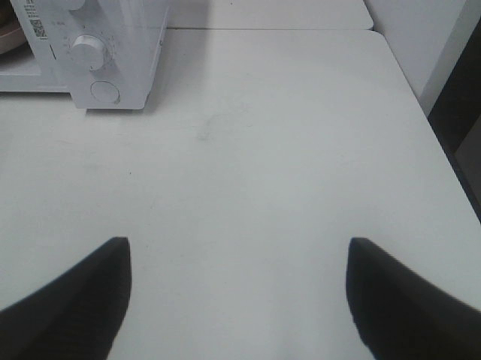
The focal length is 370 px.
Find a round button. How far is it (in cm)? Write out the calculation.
Location: (104, 91)
Edge pixels: (91, 92), (118, 92)
Size in the image = 118 - 91 = 27 px
Actual size ~ 3.5 cm
Depth = focal length * actual size / size in the image = 370 * 3.5 / 27 = 48.0 cm
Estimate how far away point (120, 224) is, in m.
0.41
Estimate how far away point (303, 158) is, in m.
0.48
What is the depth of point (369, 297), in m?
0.10
